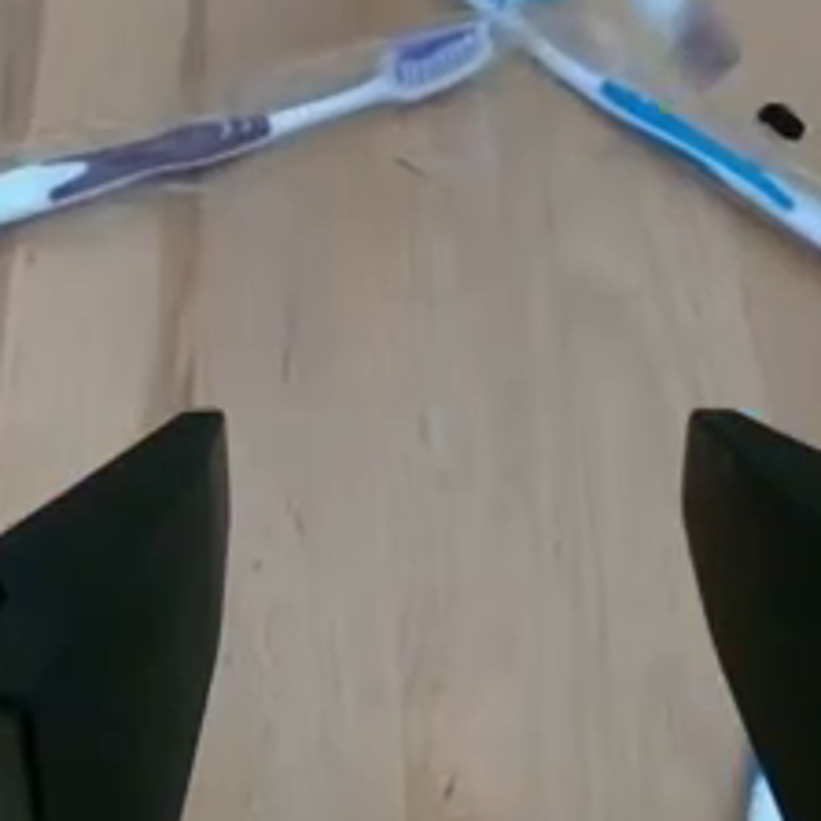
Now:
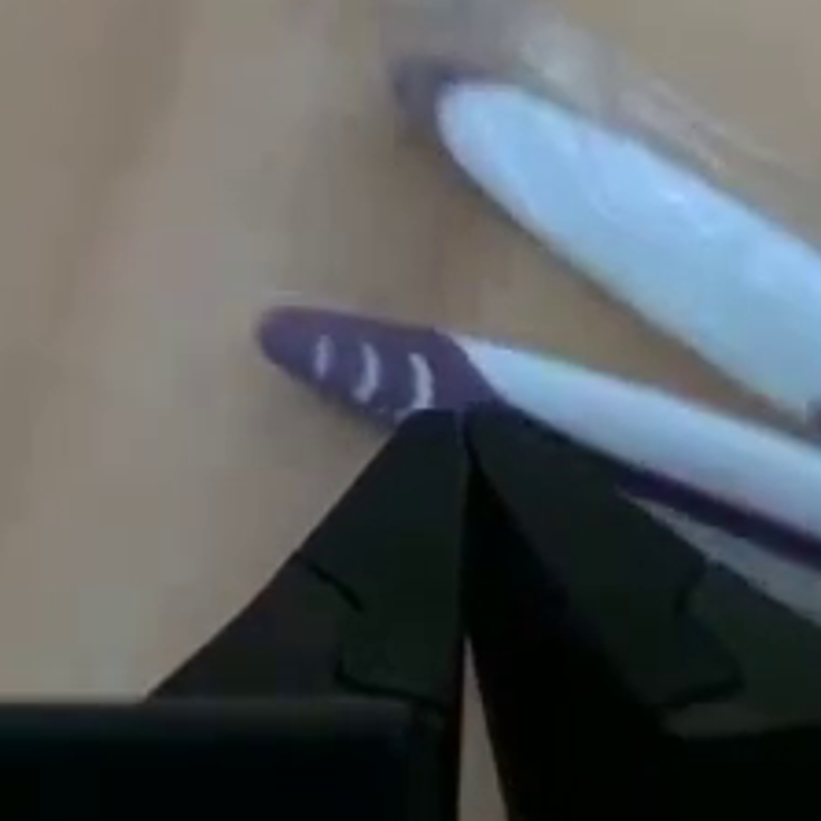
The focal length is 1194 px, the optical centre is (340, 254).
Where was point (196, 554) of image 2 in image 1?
out of view
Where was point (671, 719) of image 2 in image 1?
on the gripper
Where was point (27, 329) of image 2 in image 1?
out of view
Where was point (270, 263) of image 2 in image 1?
out of view
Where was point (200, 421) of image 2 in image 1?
out of view
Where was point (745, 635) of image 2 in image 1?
on the gripper
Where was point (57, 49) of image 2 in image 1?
out of view
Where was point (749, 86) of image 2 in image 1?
out of view
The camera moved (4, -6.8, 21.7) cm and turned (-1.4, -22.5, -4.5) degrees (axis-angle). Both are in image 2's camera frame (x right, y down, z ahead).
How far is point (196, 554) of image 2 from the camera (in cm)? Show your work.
In image 1: out of view, so can't triangulate
Depth by eye ≈ 12.0 cm
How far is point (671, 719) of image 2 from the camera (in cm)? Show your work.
In image 1: it moves with the camera, so can't triangulate
Depth by eye ≈ 5.6 cm
